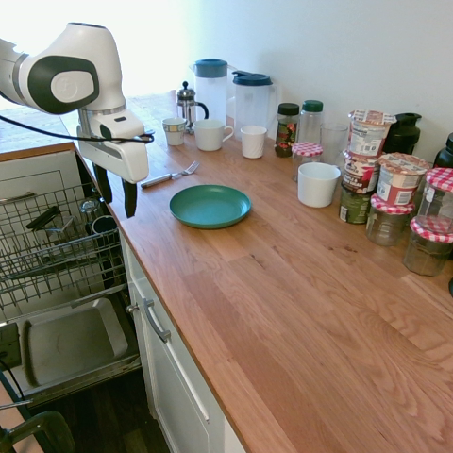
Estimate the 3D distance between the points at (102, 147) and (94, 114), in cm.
7.9
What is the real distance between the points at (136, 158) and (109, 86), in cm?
12.7
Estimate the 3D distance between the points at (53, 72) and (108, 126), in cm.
11.9
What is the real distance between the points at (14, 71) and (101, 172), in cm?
25.2
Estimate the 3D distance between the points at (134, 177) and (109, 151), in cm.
8.2
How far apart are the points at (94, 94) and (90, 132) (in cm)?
8.5
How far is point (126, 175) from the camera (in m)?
0.67
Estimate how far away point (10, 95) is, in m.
0.59
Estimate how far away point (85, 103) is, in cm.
58.6
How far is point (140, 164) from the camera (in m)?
0.66
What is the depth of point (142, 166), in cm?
66.2
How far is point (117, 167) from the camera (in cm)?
68.0
